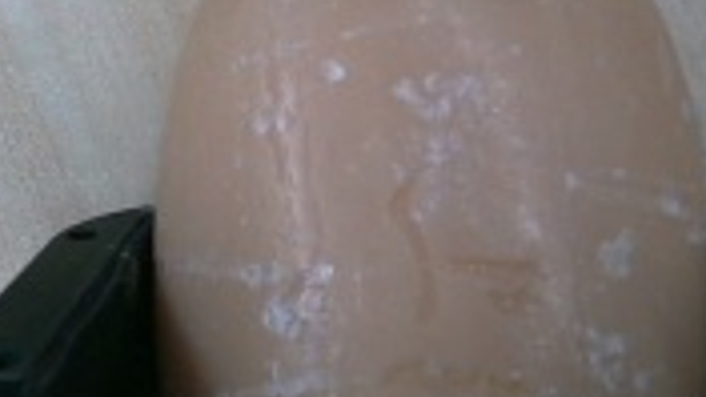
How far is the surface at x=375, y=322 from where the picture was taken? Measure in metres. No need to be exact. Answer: Roughly 0.07 m.
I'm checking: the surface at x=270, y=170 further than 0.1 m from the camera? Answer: No.
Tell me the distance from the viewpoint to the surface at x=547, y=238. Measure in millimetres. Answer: Roughly 72 mm.
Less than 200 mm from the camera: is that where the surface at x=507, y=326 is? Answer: Yes.
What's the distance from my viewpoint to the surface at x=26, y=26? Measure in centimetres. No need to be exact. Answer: Roughly 11 cm.
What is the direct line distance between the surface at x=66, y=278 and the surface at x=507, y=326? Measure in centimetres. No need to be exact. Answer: Roughly 4 cm.
